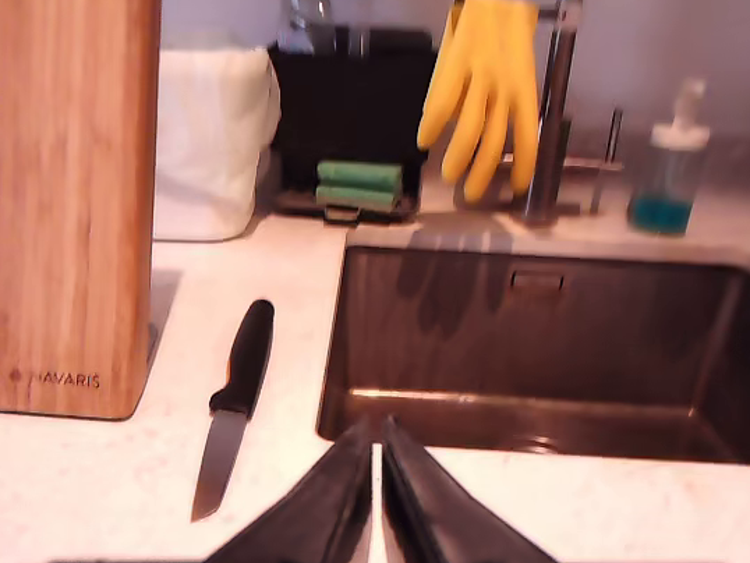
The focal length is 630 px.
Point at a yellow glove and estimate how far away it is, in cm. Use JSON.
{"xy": [483, 82], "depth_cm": 56.0}
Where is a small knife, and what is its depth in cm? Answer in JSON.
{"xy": [233, 411], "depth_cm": 35.1}
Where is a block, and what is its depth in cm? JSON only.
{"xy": [34, 174], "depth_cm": 33.4}
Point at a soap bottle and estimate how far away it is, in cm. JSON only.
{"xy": [671, 167], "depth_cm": 69.1}
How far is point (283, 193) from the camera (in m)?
0.748
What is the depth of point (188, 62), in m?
0.536
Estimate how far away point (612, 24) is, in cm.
73.0
